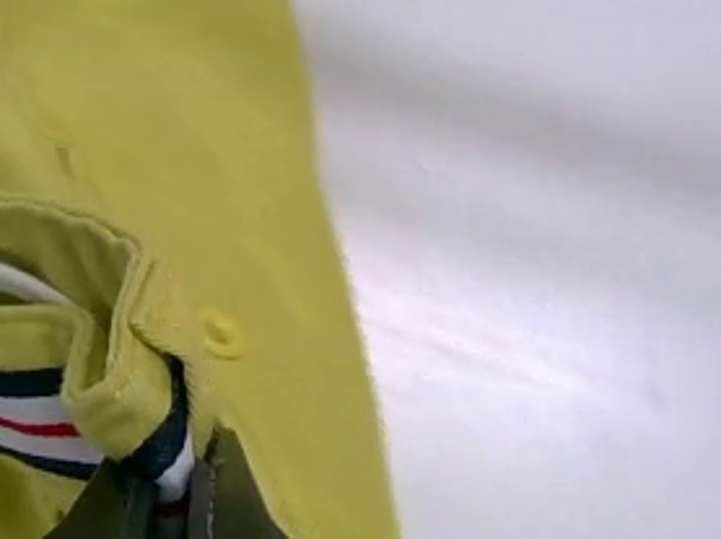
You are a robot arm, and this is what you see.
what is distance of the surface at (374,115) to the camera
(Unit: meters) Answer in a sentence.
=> In camera coordinates, the surface at (374,115) has a depth of 0.399 metres.
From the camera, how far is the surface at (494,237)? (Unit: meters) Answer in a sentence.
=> The camera is separated from the surface at (494,237) by 0.396 metres.
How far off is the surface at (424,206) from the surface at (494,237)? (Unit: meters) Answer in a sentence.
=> Taking depth into account, the surface at (494,237) and the surface at (424,206) are 0.029 metres apart.
